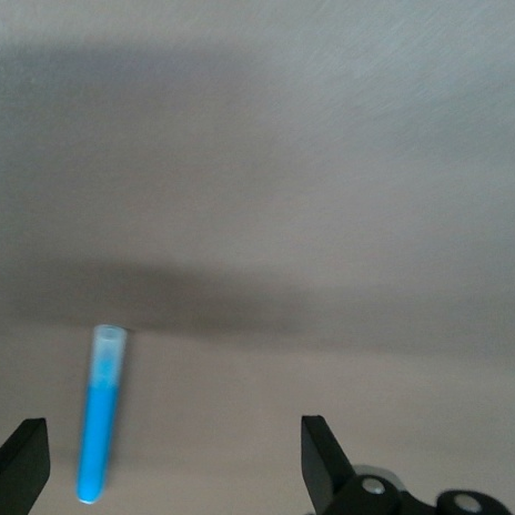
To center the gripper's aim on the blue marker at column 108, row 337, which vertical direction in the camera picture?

up

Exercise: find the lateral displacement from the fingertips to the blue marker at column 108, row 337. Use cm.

left: 4

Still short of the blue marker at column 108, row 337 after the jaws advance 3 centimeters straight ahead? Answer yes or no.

Yes.

